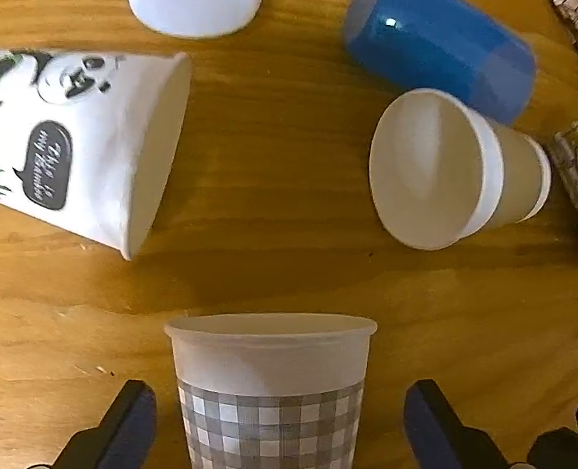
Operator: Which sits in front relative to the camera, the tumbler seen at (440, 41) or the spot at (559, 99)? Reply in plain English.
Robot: I'd say the tumbler seen at (440, 41).
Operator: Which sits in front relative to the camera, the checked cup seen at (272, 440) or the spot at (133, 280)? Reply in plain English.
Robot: I'd say the checked cup seen at (272, 440).
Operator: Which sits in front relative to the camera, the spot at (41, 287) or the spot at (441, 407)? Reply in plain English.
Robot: I'd say the spot at (441, 407).
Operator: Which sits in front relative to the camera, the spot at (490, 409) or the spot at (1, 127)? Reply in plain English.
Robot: I'd say the spot at (1, 127).
